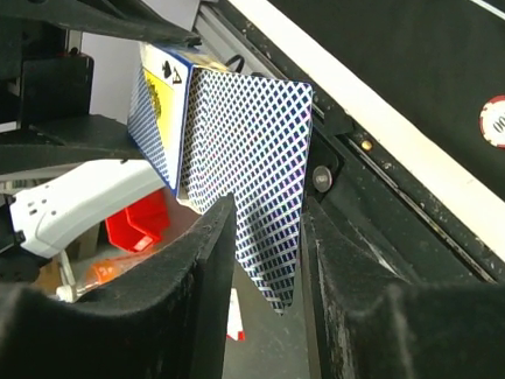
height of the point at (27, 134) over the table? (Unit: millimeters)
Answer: About 325mm.
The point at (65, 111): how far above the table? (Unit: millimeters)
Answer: About 301mm.
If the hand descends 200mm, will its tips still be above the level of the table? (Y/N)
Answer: Y.
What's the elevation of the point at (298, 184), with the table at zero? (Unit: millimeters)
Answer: About 279mm.
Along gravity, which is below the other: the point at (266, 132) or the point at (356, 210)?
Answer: The point at (356, 210).
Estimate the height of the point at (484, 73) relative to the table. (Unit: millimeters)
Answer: About 0mm.
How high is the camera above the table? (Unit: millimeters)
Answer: About 375mm.
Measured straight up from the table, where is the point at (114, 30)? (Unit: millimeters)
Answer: About 292mm.
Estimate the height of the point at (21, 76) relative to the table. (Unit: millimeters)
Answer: About 327mm.
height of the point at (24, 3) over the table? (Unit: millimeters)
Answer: About 331mm.
